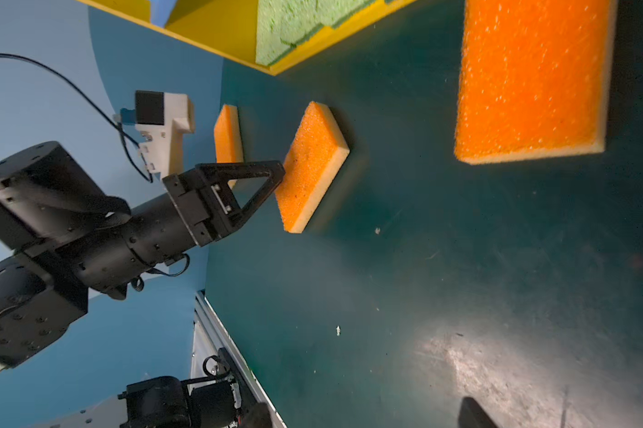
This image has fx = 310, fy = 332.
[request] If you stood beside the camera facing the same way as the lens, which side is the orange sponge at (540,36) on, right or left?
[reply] Right
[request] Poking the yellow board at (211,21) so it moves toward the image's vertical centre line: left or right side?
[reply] Left
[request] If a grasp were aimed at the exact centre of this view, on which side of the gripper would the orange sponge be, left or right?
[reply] Right
